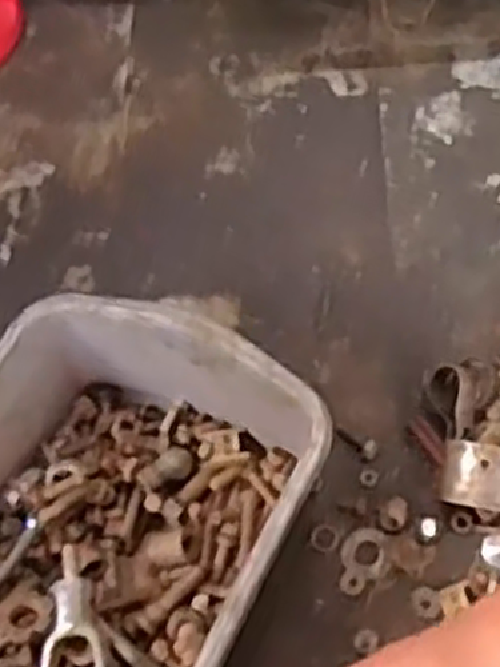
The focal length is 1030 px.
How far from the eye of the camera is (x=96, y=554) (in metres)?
0.799

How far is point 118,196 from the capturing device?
0.983 m

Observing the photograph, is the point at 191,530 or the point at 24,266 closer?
the point at 191,530

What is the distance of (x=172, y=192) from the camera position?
0.975 m

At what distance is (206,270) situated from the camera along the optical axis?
0.934 metres

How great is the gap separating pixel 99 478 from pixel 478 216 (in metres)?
0.397

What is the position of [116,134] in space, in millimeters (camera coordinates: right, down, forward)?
(-131, -196, 1016)

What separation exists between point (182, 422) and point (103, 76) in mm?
400

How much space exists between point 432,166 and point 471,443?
0.284 meters

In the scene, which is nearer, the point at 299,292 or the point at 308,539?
the point at 308,539

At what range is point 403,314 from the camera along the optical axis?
884 mm

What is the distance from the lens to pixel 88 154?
100.8 centimetres

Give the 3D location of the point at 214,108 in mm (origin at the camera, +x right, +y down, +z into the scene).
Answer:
(-36, -222, 1013)

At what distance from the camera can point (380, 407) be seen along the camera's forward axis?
843mm

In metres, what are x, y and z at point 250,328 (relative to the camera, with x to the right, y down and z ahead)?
(0.000, -0.005, 0.891)

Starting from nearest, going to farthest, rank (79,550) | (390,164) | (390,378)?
1. (79,550)
2. (390,378)
3. (390,164)

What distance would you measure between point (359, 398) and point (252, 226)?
20.0cm

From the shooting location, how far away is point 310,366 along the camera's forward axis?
871 millimetres

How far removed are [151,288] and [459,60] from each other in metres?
0.381

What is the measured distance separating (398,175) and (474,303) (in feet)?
0.476

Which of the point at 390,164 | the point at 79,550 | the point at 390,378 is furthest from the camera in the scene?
the point at 390,164

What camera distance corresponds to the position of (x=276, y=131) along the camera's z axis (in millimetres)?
986
